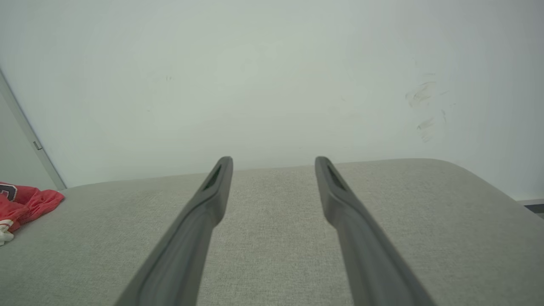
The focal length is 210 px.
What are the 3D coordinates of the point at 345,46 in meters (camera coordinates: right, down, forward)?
(0.203, -0.282, 0.551)

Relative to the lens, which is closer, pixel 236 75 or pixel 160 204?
pixel 160 204

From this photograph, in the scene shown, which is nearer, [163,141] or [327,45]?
[327,45]

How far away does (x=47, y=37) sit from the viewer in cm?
62.9

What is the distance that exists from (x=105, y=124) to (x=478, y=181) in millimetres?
1064

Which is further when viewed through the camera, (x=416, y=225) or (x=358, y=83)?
(x=358, y=83)

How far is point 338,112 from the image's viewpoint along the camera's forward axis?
24.36 inches

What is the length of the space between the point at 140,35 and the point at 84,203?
1.605 ft

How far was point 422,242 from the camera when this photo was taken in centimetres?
25.9

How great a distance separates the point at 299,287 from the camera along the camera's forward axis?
228 millimetres

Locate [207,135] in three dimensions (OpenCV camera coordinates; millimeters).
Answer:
(-214, -53, 697)

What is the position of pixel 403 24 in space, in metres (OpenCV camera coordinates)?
(0.343, -0.327, 0.516)

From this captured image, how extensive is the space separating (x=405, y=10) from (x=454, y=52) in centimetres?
17.5

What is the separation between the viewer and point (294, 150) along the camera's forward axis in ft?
2.233

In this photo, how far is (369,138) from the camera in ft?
2.089

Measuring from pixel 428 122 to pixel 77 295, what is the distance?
2.767 feet

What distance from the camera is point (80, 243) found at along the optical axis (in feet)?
1.101

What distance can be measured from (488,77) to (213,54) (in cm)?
77.5

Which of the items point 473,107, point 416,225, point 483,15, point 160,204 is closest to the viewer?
point 416,225

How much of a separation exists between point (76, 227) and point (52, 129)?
654mm

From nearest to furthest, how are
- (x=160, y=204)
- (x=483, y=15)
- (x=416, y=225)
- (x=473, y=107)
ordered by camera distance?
1. (x=416, y=225)
2. (x=160, y=204)
3. (x=483, y=15)
4. (x=473, y=107)

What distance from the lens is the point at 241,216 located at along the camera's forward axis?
0.345 meters

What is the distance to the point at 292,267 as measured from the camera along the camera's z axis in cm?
24.9
